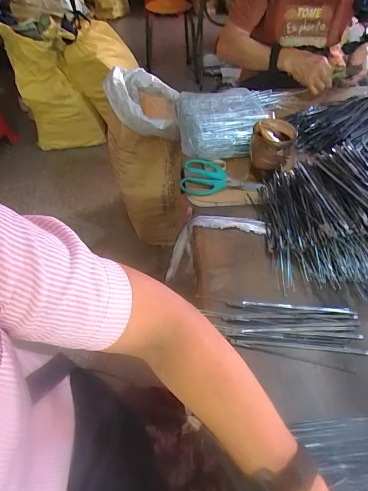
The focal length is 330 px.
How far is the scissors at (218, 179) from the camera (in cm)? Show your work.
Edges: (183, 173), (261, 185)
Real span across the view ≈ 16.9 cm
Span in the image = √((261 - 183)² + (185 - 173)²) = 79 px
Depth = focal length × real span / span in the image = 330 × 16.9 / 79 = 70.6 cm
